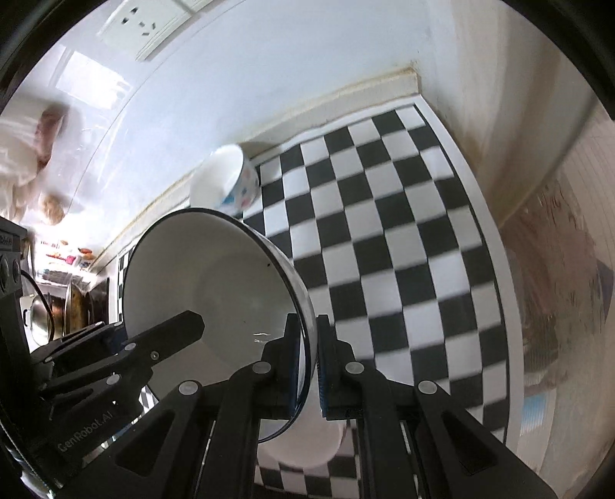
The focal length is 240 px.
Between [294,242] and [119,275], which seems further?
[119,275]

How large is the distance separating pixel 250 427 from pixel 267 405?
1.4 centimetres

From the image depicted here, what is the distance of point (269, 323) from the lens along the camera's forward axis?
0.487 feet

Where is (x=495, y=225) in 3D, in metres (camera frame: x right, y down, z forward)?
(0.204, -0.039, 0.195)

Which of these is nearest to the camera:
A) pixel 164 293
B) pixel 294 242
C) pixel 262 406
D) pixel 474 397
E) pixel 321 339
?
pixel 262 406

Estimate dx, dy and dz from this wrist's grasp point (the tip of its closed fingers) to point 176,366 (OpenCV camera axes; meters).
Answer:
(-0.093, 0.038, 0.008)

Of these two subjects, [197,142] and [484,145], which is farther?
[197,142]

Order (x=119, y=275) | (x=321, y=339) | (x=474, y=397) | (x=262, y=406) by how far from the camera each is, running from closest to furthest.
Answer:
(x=262, y=406), (x=321, y=339), (x=474, y=397), (x=119, y=275)

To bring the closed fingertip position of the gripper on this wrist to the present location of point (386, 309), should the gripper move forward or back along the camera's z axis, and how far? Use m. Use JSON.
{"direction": "forward", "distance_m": 0.108}

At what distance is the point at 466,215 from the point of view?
0.214m

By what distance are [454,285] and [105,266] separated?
1002 millimetres

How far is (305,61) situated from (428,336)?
34.7cm

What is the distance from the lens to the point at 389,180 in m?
0.261

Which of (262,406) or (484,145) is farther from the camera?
(484,145)

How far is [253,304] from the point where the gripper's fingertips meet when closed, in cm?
4.0

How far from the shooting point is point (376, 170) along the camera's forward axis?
271mm

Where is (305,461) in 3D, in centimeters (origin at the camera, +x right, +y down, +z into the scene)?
(-0.2, 24.4, 21.3)

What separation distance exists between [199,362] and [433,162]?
31.4 centimetres

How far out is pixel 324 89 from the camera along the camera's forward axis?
26.0 cm

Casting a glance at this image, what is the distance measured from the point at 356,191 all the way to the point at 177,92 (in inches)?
10.67

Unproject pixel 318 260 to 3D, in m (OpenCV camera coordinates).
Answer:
(0.014, -0.001, 0.283)

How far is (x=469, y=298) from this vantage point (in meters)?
0.200

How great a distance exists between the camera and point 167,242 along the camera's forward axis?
125 millimetres

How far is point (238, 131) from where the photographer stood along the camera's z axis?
1.028 feet

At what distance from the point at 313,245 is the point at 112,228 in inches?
22.05

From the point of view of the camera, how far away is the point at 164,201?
1.379 feet

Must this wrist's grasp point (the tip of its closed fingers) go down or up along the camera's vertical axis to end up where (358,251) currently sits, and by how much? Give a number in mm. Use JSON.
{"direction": "up", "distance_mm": 47}
